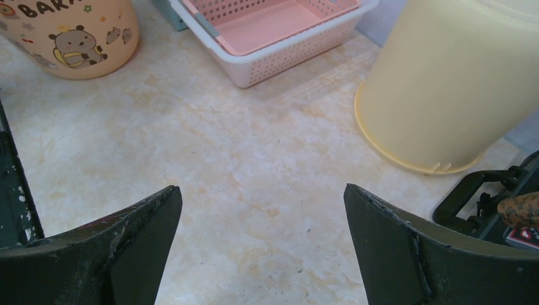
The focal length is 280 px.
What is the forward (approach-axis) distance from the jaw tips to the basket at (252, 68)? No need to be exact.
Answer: 13 inches
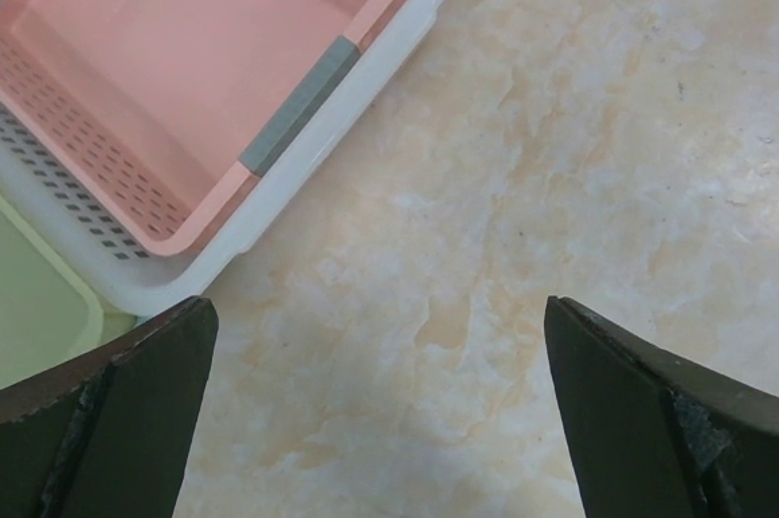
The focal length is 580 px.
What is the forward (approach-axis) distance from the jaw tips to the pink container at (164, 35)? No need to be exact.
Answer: 11 inches
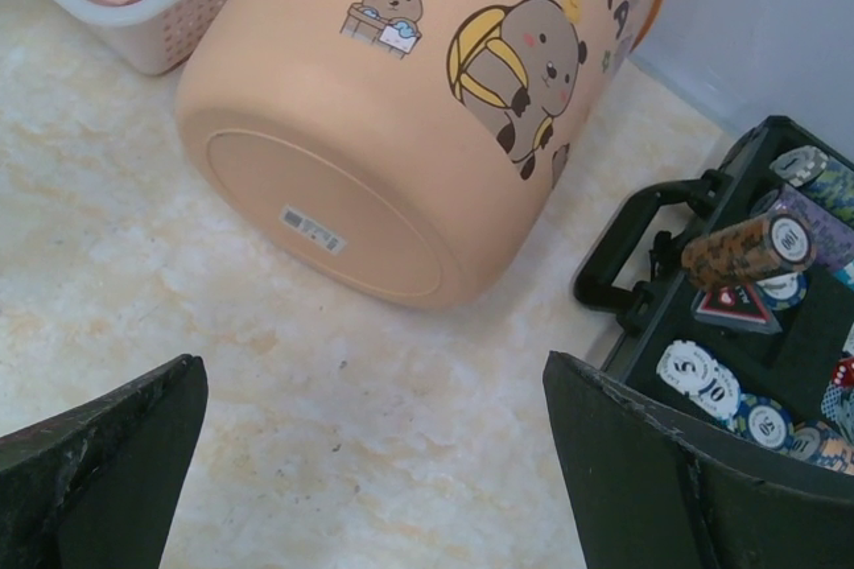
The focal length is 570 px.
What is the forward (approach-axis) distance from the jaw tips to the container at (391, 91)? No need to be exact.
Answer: 5 inches
